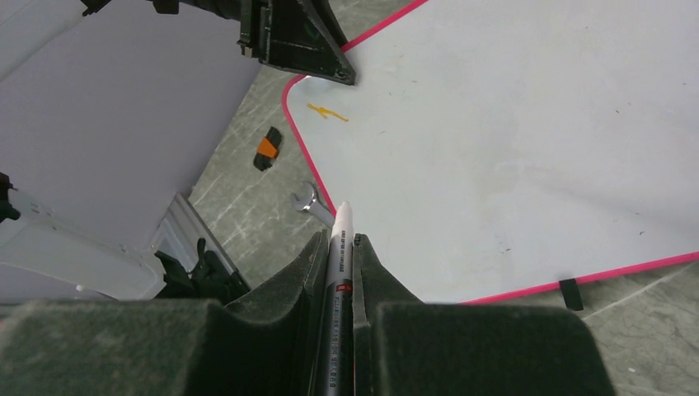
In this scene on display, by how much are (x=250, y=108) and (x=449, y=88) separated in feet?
1.631

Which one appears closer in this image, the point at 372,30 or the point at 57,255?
the point at 372,30

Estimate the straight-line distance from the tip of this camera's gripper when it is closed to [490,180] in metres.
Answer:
0.211

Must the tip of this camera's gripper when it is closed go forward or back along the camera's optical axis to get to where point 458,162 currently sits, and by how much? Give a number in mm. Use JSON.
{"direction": "forward", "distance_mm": 172}

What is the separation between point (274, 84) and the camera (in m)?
0.677

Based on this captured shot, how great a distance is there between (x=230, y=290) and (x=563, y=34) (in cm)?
55.9

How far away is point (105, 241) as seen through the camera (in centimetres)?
42.7

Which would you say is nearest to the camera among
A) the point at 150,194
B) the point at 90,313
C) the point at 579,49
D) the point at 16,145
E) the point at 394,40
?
the point at 90,313

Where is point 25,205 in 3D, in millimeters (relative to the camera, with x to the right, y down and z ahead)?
(-330, 9, 353)

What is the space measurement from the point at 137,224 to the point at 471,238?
70.8 cm

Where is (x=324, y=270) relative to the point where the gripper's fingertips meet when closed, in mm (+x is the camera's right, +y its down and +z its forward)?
(-4, 5, -35)

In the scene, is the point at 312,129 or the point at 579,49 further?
the point at 312,129

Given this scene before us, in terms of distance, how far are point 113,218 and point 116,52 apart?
325mm

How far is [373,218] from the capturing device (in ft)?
1.210

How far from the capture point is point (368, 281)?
0.092 m

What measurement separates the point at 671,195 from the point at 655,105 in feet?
0.231

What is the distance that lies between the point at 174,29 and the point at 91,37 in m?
0.125

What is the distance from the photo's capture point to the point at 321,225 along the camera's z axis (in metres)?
0.530

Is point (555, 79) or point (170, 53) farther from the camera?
point (170, 53)

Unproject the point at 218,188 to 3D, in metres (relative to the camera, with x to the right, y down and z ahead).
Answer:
(-0.268, -0.015, 0.699)

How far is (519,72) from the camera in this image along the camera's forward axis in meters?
0.283

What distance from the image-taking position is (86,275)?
1.343 ft

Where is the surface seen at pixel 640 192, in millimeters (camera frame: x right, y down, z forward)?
(221, -3, 276)

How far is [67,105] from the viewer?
1.869 feet

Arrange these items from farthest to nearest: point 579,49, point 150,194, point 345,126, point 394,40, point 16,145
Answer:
point 150,194 > point 16,145 > point 345,126 > point 394,40 > point 579,49

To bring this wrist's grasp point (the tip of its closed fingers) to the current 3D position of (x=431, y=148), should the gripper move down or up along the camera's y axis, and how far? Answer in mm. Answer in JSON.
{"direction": "up", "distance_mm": 63}

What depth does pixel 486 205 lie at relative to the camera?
32.3 cm
